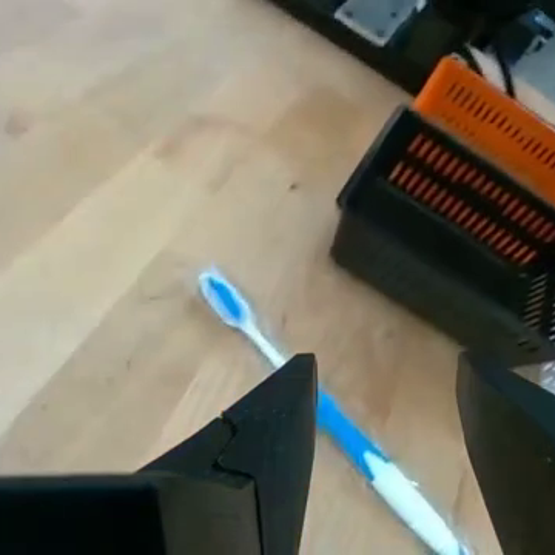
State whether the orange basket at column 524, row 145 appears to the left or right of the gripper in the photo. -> Right
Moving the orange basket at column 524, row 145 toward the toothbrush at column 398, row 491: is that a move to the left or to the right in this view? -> Left
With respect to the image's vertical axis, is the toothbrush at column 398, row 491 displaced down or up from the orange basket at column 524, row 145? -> Down
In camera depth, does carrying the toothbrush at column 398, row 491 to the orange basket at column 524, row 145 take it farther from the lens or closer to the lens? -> Farther
